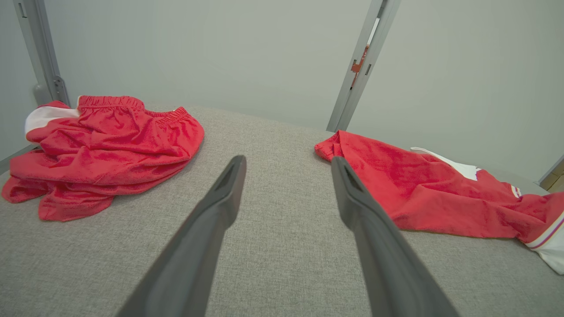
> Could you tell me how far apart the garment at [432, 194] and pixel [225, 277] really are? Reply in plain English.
In the real scene, the garment at [432, 194] and pixel [225, 277] are separated by 26.4 cm, point to point.
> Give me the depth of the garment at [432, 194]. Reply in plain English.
The distance from the camera to the garment at [432, 194] is 27.4 cm.
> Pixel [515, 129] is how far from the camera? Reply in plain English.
Looking through the camera, pixel [515, 129] is about 77.8 cm away.
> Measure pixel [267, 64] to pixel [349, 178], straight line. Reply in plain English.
The estimated distance from pixel [349, 178] to pixel [267, 64] is 66.2 cm.
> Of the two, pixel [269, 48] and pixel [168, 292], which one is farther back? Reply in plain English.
When pixel [269, 48] and pixel [168, 292] are compared by camera distance, the farther is pixel [269, 48].
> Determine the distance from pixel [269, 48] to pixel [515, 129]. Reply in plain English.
Taking depth into account, pixel [269, 48] and pixel [515, 129] are 96.1 cm apart.
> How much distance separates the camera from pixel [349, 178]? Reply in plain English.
The z-distance from the camera to pixel [349, 178] is 9.0 cm.
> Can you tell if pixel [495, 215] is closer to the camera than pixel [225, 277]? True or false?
false
